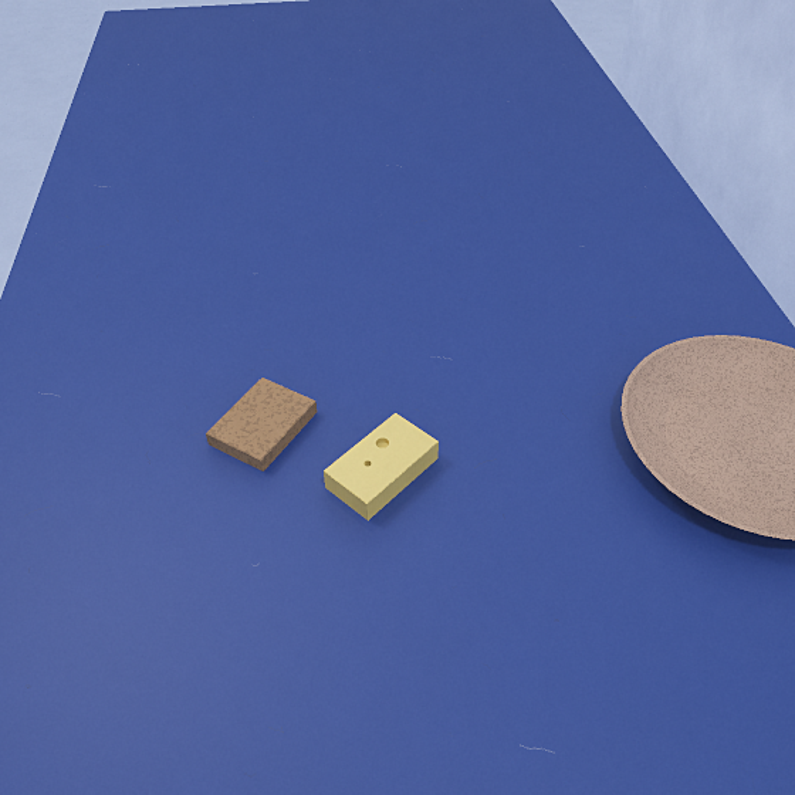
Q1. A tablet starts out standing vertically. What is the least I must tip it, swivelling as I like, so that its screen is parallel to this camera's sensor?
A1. 46°

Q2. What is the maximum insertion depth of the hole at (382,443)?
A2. 0.4 centimeters

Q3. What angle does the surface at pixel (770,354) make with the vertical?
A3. 57°

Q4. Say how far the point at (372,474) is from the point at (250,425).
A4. 10.0 centimeters

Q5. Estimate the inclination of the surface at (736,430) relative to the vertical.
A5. 90°

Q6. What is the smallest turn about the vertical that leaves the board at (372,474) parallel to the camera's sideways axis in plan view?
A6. 48°

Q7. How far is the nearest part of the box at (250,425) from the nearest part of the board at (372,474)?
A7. 4.4 centimeters

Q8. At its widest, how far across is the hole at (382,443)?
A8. 0.9 centimeters

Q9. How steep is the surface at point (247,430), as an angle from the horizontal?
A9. 0°

